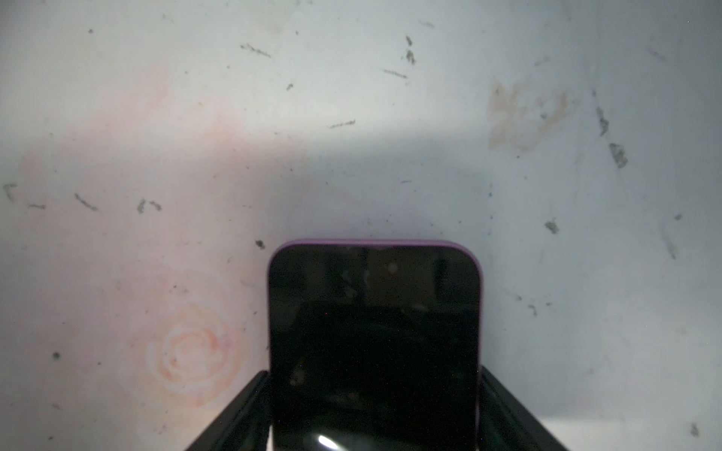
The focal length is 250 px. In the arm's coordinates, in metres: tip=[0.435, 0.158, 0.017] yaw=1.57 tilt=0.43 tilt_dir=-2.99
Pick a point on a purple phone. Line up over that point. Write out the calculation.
Purple phone: at (374, 307)
Spot straight below the gripper: (364, 381)
Error right in the picture: about 0.004 m
Error up in the picture: about 0.029 m
Picture right, in the arm's axes = (cos(yaw), sin(yaw)) = (cos(1.57), sin(1.57)) = (0.001, 1.000)
Picture up, in the arm's axes = (-sin(yaw), cos(yaw)) = (-1.000, 0.001)
Move = error right * picture right + error up * picture up = 0.004 * (0.001, 1.000) + 0.029 * (-1.000, 0.001) = (-0.029, 0.004) m
Target = tip + move = (0.435, 0.158) + (-0.029, 0.004) = (0.406, 0.162) m
Distance to move = sqrt((-0.029)^2 + 0.004^2) = 0.029 m
Lined up already (within 0.02 m)? 0.029 >= 0.02, so no
